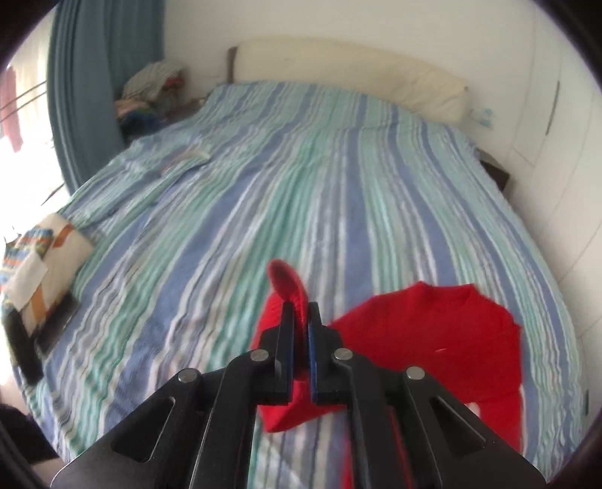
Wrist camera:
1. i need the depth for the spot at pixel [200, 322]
12.5 inches.
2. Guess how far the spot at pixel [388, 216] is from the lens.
20.8 inches.
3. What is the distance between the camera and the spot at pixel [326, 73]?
45.2 inches.
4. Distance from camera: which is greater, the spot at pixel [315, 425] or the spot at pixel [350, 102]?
The spot at pixel [350, 102].
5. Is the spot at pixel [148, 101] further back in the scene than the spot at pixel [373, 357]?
Yes.
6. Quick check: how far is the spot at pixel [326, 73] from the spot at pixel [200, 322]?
59.1 inches.
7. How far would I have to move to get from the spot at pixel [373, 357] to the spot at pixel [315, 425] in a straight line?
4.9 inches.
